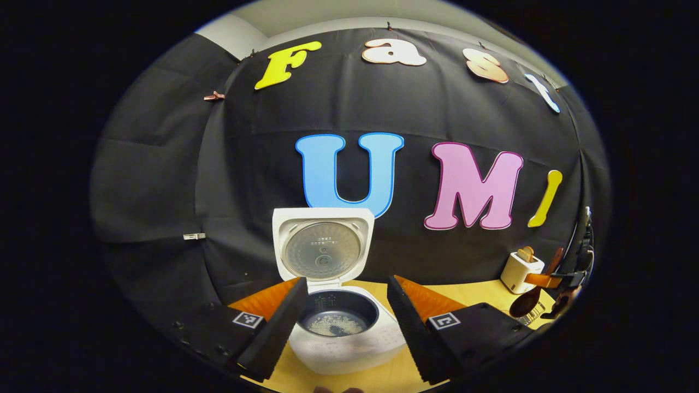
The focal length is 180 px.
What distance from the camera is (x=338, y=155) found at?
0.523m

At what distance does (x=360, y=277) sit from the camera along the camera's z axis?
0.650 m

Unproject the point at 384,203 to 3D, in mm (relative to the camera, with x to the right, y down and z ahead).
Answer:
(112, 9, 528)

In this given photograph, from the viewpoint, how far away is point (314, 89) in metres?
0.491

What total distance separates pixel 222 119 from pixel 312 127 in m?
0.510

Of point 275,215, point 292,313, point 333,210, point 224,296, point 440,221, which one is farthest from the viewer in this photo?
point 224,296

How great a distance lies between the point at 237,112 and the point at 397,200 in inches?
30.40

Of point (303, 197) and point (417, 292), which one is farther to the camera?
point (303, 197)

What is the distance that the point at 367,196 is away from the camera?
21.14 inches

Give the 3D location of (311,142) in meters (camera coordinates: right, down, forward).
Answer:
(-0.120, -0.213, 0.526)

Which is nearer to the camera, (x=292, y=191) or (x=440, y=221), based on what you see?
(x=440, y=221)

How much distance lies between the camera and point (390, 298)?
0.123 metres

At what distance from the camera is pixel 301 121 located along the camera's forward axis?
0.521 meters

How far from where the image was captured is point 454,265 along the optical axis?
550 millimetres

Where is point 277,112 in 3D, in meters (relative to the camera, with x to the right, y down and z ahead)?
(-0.262, -0.369, 0.530)

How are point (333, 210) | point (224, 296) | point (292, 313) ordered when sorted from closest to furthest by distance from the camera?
point (292, 313)
point (333, 210)
point (224, 296)

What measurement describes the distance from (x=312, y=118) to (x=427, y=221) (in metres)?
0.538

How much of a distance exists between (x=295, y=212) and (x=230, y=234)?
1.717ft

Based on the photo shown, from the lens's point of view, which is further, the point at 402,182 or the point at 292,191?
the point at 292,191

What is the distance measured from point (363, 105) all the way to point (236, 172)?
582mm

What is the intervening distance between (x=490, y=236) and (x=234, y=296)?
1.169m

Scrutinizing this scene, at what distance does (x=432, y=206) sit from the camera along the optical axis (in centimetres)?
50.0

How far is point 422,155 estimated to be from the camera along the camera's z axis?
47.0 cm
